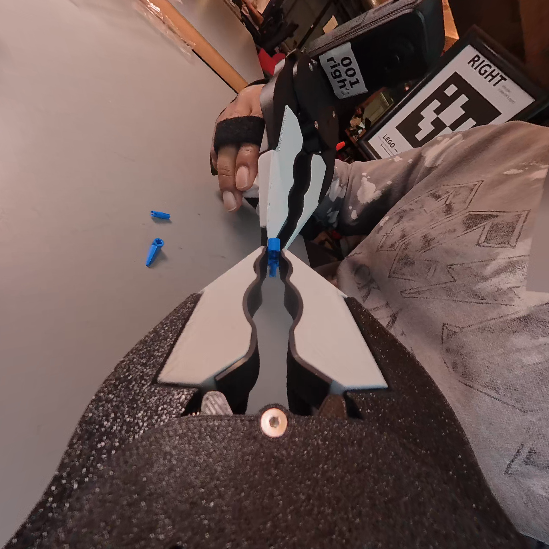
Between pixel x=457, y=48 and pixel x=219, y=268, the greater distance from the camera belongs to pixel x=457, y=48.
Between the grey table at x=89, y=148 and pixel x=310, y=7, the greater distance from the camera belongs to pixel x=310, y=7.
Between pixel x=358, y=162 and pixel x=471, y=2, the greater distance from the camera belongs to pixel x=471, y=2.
